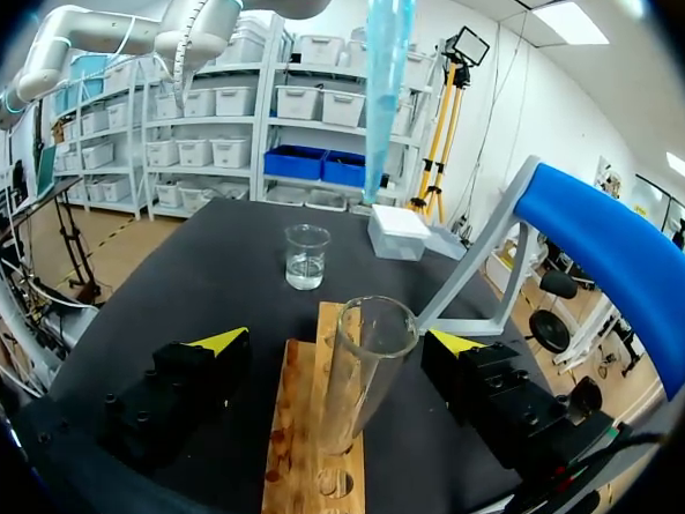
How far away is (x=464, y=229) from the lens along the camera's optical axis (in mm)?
2430

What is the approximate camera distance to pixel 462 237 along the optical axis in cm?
247.5

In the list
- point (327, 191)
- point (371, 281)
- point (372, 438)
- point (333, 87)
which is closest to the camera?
point (372, 438)

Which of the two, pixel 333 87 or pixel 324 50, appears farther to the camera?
pixel 333 87

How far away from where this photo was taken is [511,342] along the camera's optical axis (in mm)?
319

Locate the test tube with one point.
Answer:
(357, 375)

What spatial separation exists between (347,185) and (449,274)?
1.336 m

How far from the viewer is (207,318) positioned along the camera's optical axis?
0.935 feet

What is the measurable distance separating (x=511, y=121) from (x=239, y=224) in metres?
2.778

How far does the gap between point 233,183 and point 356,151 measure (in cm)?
115.5

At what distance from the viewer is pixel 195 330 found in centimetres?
26.2

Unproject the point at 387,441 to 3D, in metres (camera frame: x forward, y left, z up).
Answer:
(0.191, -0.046, -0.187)

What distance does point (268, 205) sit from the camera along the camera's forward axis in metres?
0.624

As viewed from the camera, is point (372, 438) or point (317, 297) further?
point (317, 297)

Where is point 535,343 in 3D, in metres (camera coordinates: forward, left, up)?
(1.316, -1.446, -0.667)

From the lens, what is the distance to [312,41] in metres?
1.136

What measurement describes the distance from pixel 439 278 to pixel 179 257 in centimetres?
49.6

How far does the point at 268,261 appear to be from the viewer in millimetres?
416

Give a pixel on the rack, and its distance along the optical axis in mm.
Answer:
(299, 439), 158 mm
